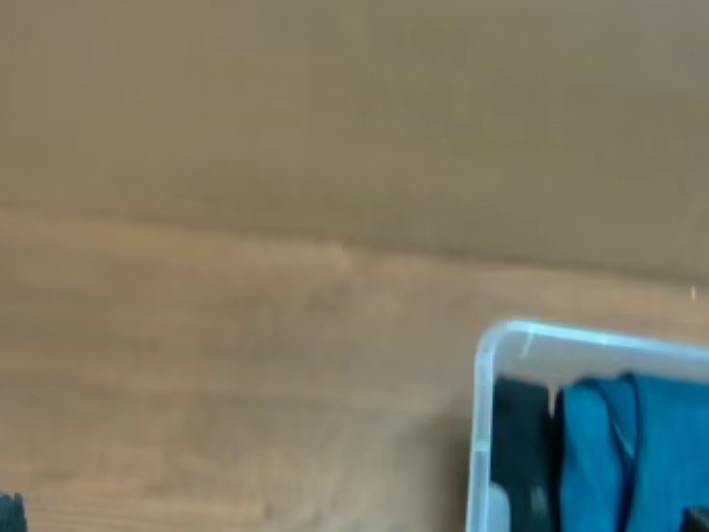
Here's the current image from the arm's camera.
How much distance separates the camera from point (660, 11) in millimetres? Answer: 427 mm
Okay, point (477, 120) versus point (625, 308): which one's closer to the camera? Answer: Point (477, 120)
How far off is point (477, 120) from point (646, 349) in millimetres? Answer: 206 mm
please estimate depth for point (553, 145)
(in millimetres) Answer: 514 mm
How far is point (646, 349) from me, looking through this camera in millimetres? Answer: 404 mm
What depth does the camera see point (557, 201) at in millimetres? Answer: 555 mm
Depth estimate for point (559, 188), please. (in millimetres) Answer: 545 mm
